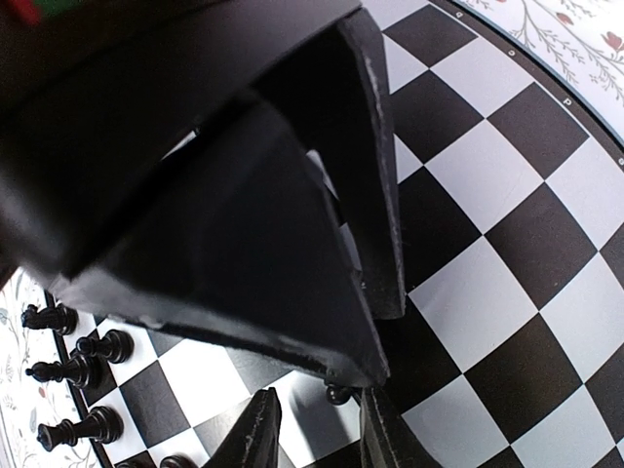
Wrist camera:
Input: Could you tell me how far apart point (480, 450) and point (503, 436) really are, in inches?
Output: 0.3 inches
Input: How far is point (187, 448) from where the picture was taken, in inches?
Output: 4.2 inches
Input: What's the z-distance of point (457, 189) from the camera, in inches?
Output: 4.1 inches
